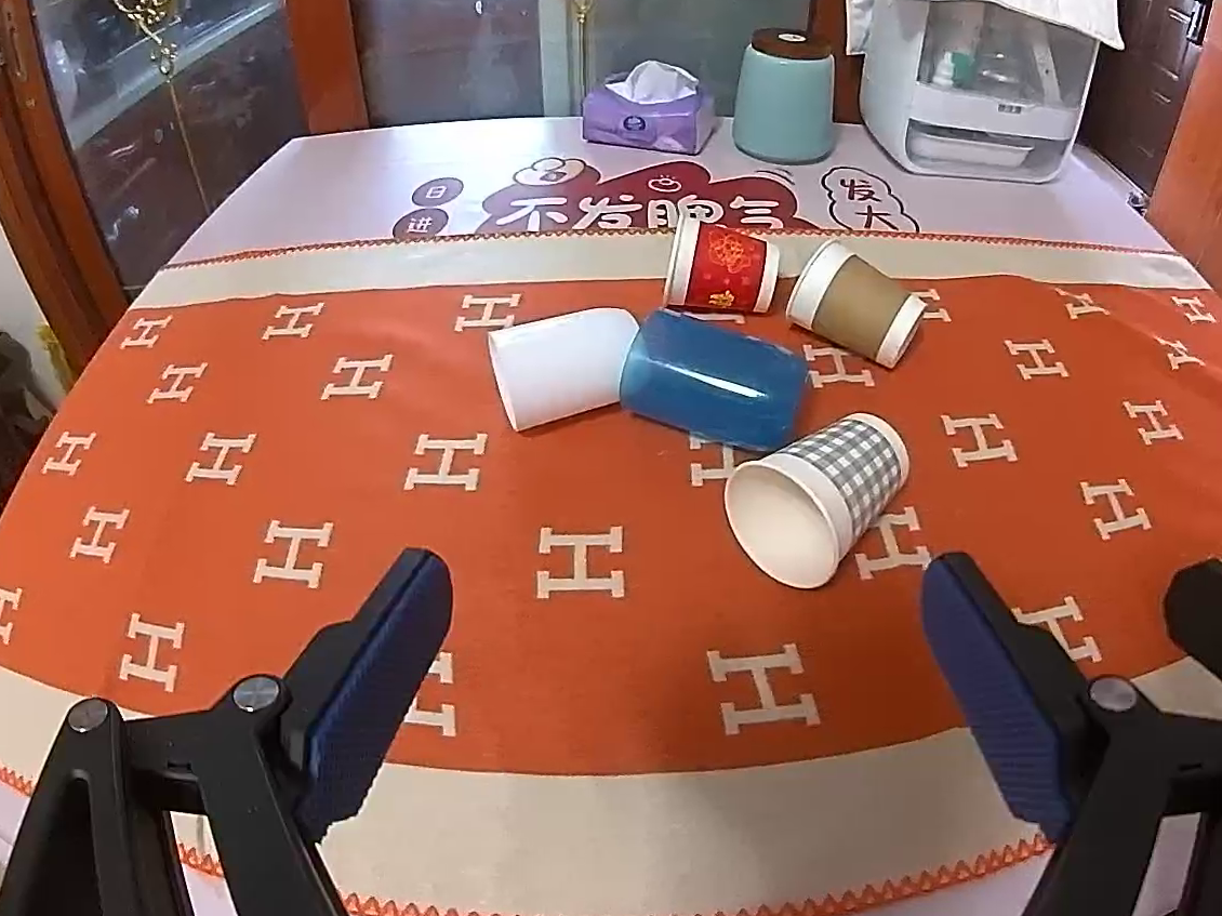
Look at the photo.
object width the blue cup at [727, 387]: 6.5 centimeters
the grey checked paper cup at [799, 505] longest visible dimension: 10.2 centimeters
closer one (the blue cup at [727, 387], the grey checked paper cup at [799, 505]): the grey checked paper cup
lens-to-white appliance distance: 61.4 centimeters
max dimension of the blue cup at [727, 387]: 10.4 centimeters
